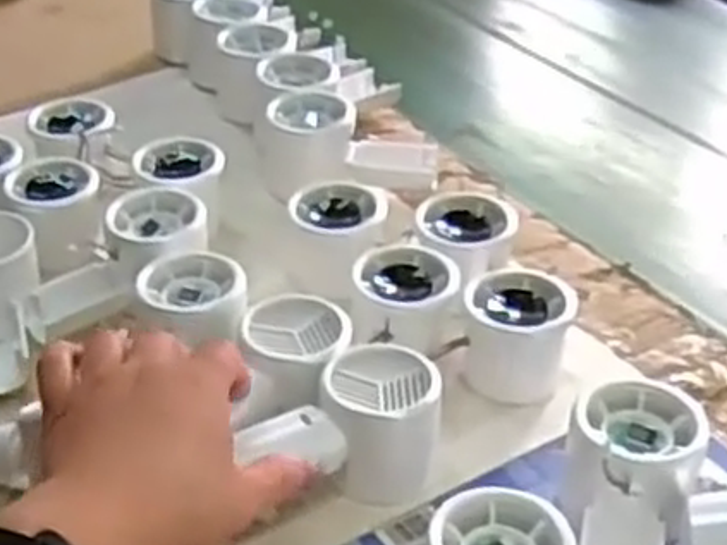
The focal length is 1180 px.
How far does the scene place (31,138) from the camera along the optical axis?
2.526 ft

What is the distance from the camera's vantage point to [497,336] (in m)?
0.63

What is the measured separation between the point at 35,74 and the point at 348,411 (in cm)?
58.8

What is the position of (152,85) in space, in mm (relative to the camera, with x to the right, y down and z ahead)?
(-164, -146, 911)

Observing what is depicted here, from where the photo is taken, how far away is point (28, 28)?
1058mm

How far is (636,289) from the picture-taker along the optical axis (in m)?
0.72

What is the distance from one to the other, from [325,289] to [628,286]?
0.18 meters

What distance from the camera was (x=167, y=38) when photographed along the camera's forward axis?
37.00 inches

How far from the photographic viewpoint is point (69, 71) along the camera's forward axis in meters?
1.03

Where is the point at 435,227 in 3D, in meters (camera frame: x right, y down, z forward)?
(0.041, -0.026, 0.687)

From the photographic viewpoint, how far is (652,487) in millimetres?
532

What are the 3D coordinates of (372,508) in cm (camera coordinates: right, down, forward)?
(0.4, 11.1, 56.2)

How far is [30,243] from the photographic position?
667mm

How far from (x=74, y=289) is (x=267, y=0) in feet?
1.14

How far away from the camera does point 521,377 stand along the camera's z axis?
0.63 m

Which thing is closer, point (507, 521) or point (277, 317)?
point (507, 521)

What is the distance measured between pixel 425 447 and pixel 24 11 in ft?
2.25

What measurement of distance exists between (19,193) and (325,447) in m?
0.29

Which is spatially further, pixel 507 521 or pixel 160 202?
pixel 160 202

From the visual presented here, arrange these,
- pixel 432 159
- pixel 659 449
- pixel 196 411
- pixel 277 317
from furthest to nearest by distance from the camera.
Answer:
pixel 432 159
pixel 277 317
pixel 659 449
pixel 196 411

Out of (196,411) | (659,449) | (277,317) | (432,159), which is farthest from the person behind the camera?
(432,159)

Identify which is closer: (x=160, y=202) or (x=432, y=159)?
(x=160, y=202)

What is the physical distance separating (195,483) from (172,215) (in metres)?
0.27
